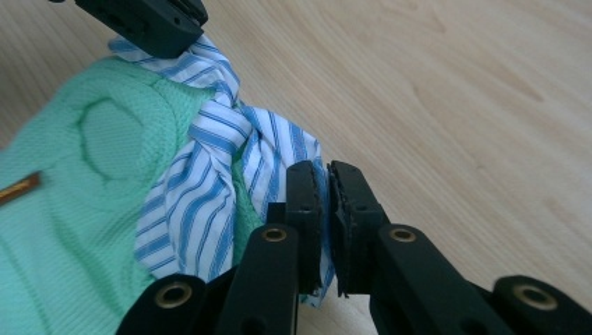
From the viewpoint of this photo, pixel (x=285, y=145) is 96 millimetres away.
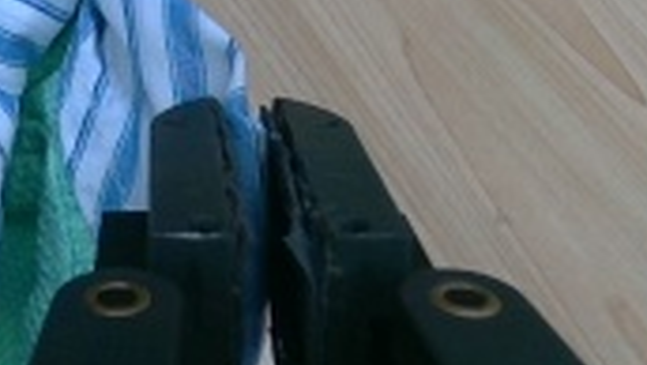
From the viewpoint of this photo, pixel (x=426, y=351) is 68 millimetres away.
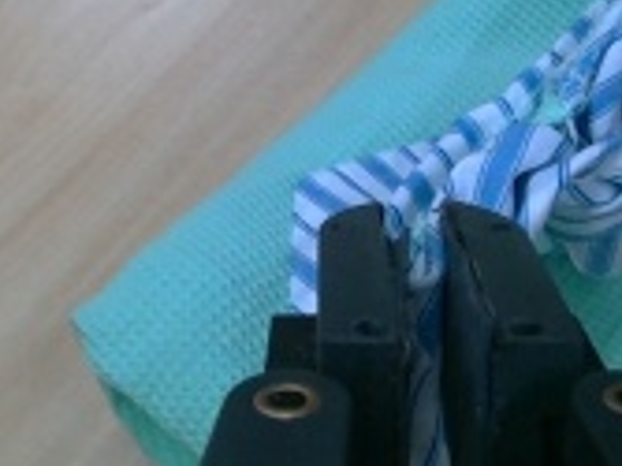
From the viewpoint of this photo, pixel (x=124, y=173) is 220 millimetres away.
